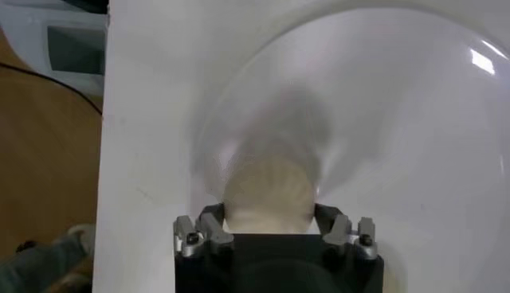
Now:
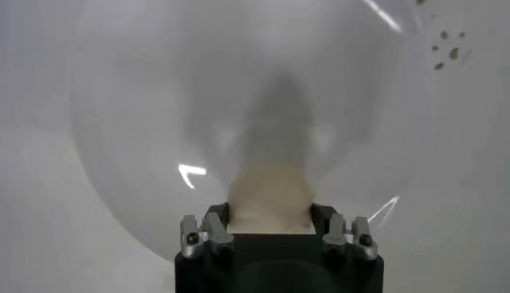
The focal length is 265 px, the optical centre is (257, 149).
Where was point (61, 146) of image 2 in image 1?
[168, 219]
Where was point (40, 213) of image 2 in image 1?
[140, 280]
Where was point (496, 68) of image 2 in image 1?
out of view
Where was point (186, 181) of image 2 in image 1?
hidden
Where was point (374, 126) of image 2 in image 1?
[487, 227]
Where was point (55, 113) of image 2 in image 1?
[166, 187]
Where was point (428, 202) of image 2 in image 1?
out of view
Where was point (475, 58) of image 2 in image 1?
out of view
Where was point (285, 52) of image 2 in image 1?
[400, 146]
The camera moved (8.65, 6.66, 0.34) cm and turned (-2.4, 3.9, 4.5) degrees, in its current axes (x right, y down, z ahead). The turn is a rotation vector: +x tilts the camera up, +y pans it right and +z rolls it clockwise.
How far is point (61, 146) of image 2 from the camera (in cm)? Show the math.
Same point in image 1: (168, 219)
Lens distortion: small
With the camera's turn undone = (168, 219) rotated by (2.4, -3.9, -4.5) degrees = (154, 216)
Shift in x = 154 - 61 = 93 px
Pixels from centre = 154 - 257 = -103 px
Depth = (focal length * move right - pixels from centre * move ahead) / shift = (265 * 8.65 - (-103) * 0.34) / 93 = (2292.25 - (-35.02)) / 93 = 2327.27 / 93 = 25.0 cm
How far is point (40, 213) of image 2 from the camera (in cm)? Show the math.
Same point in image 1: (140, 280)
Lens distortion: small
With the camera's turn undone = (140, 280) rotated by (2.4, -3.9, -4.5) degrees = (131, 280)
Shift in x = 131 - 40 = 91 px
Pixels from centre = 131 - 257 = -126 px
Depth = (focal length * move right - pixels from centre * move ahead) / shift = (265 * 8.65 - (-126) * 0.34) / 91 = (2292.25 - (-42.84)) / 91 = 2335.09 / 91 = 25.7 cm
